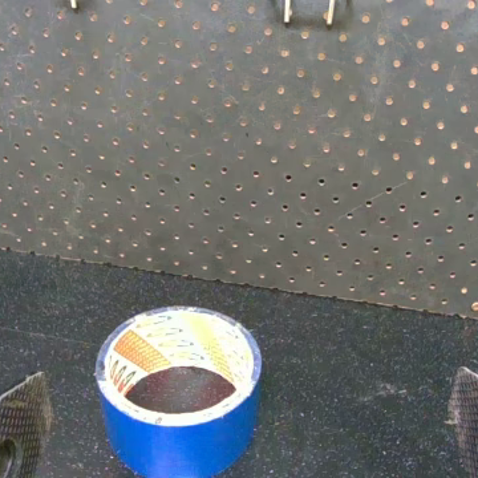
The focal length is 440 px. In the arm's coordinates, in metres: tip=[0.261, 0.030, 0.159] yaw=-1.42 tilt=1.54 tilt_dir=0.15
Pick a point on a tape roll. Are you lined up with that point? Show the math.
Tape roll: at (190, 444)
Going straight down, the gripper lands: below the image
Gap right in the image ≈ -0.023 m
Gap up in the image ≈ 0.064 m
Image right, in the arm's axes = (cos(yaw), sin(yaw)) = (cos(-1.42), sin(-1.42)) = (0.150, -0.989)
Image up, in the arm's axes = (-sin(yaw), cos(yaw)) = (0.989, 0.150)
Move = gap right · image right + gap up · image up = -0.023 · (0.150, -0.989) + 0.064 · (0.989, 0.150) = (0.060, 0.032) m
New position = tip + move = (0.261, 0.030) + (0.060, 0.032) = (0.321, 0.062) m
Distance to move = √(0.060² + 0.032²) = 0.068 m
Lined up (within 0.02 m)? 0.068 ≥ 0.02, so no
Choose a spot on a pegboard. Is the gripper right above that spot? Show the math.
Pegboard: at (410, 158)
Going straight down, the gripper lands: below the image
Gap right in the image ≈ 0.115 m
Gap up in the image ≈ 0.238 m
Image right, in the arm's axes = (cos(yaw), sin(yaw)) = (cos(-1.42), sin(-1.42)) = (0.150, -0.989)
Image up, in the arm's axes = (-sin(yaw), cos(yaw)) = (0.989, 0.150)
Move = gap right · image right + gap up · image up = 0.115 · (0.150, -0.989) + 0.238 · (0.989, 0.150) = (0.253, -0.078) m
New position = tip + move = (0.261, 0.030) + (0.253, -0.078) = (0.514, -0.048) m
Distance to move = √(0.253² + (-0.078)²) = 0.265 m
Lined up (within 0.02 m)? 0.265 ≥ 0.02, so no
